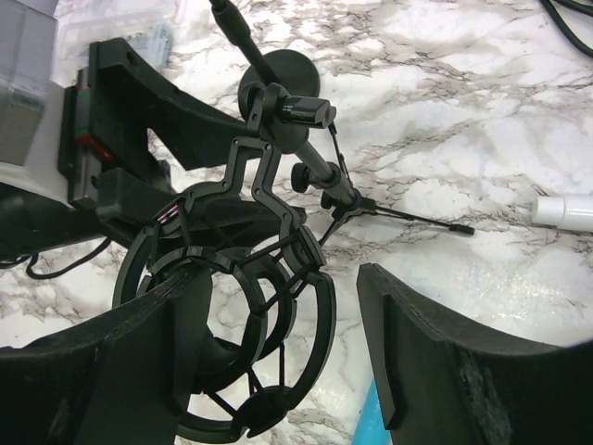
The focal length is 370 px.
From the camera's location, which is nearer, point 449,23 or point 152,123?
point 152,123

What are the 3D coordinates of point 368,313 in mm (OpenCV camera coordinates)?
(25, 32, 132)

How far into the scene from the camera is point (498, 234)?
355mm

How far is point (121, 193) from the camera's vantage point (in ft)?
0.49

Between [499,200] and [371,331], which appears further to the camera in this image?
[499,200]

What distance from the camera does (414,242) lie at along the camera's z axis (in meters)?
0.38

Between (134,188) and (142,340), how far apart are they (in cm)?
9.2

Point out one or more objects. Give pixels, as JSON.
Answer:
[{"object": "ring-shaped shock mount", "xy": [250, 278]}]

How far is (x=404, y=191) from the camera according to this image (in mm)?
394

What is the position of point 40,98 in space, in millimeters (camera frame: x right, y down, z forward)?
(-88, -43, 122)

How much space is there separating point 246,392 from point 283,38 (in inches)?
17.64

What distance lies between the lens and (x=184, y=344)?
0.12 meters

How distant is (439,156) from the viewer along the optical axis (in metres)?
0.39

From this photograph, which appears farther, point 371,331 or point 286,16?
point 286,16

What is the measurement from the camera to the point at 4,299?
557 millimetres

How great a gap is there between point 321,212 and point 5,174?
313mm

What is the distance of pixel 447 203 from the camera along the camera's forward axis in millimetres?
377

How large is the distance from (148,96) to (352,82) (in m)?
0.30
